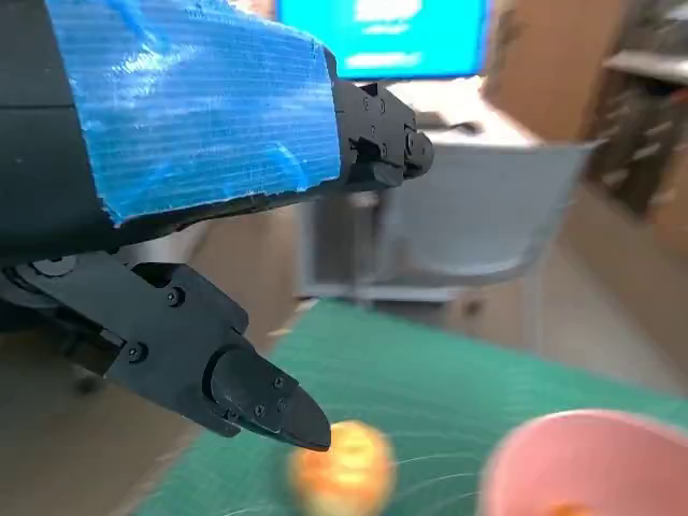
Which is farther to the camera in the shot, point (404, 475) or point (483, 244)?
point (483, 244)

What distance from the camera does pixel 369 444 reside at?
311mm

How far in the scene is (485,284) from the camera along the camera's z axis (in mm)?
1148

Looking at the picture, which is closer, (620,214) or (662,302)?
(662,302)

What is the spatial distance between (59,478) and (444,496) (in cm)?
117.4

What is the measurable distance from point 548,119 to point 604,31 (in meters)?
0.622

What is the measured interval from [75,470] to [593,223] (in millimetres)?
2806

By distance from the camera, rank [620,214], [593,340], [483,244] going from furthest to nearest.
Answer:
[620,214] → [593,340] → [483,244]

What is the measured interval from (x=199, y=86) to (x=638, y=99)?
3339mm

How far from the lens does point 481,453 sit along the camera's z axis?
0.364 metres

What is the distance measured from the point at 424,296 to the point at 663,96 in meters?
2.149

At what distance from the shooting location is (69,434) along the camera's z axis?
1.194m

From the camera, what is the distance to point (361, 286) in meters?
1.315

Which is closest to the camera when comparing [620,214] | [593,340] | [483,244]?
[483,244]

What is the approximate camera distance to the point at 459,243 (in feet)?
3.504

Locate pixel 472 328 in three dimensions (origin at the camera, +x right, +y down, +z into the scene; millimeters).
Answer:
(465, 242, 1506)

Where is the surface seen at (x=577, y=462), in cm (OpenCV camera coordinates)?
(16.6, 14.2, 29.4)

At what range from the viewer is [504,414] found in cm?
40.0

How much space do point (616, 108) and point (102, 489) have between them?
11.252 feet

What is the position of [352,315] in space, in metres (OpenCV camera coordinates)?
(0.012, 0.067, 0.521)

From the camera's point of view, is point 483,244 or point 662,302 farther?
point 662,302

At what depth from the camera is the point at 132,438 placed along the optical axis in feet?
3.935

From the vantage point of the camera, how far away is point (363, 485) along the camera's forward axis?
29.1 cm
